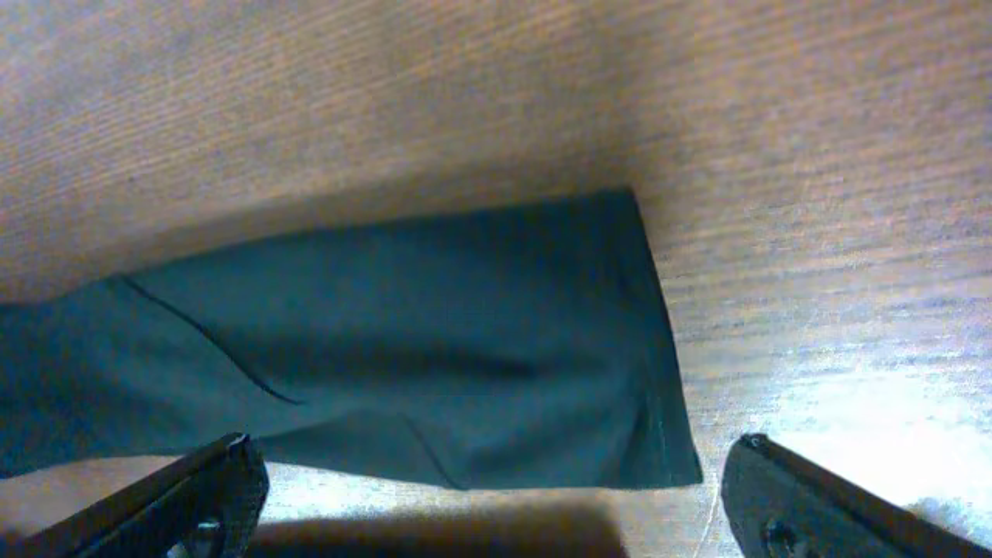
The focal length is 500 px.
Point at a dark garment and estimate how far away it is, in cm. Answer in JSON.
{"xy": [439, 351], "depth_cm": 16.2}
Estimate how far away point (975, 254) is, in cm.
12.0
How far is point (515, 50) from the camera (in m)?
0.145
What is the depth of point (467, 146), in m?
0.155
